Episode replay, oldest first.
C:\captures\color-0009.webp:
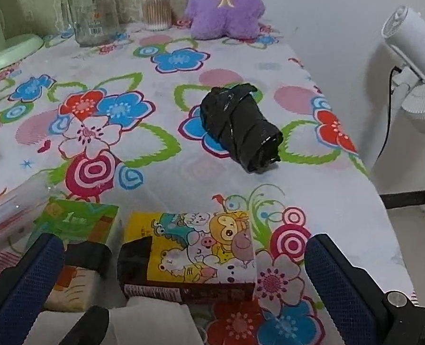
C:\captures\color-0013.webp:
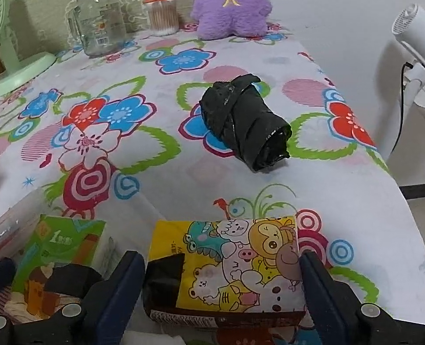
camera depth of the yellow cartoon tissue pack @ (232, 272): 0.108 m
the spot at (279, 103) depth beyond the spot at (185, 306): 0.150 m
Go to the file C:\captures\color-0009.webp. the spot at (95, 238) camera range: 0.157 m
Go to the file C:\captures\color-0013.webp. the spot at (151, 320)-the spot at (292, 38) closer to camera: the spot at (151, 320)
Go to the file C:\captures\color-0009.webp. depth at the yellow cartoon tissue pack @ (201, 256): 0.150 m
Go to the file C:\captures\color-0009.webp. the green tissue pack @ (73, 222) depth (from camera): 0.164 m
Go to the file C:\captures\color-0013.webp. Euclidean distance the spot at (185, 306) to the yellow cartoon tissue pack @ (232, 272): 0.025 m
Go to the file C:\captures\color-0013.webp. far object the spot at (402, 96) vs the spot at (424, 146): the spot at (424, 146)
